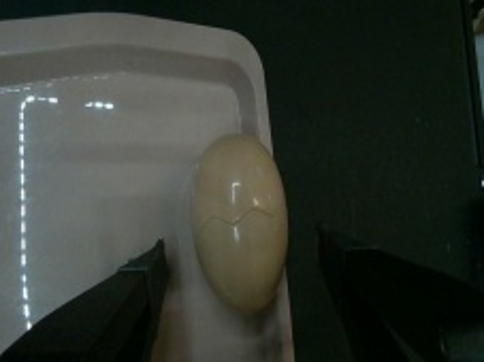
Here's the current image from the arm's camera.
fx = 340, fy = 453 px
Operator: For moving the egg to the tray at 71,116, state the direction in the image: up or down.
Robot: up
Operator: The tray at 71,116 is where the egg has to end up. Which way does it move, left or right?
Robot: left
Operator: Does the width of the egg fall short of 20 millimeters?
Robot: No
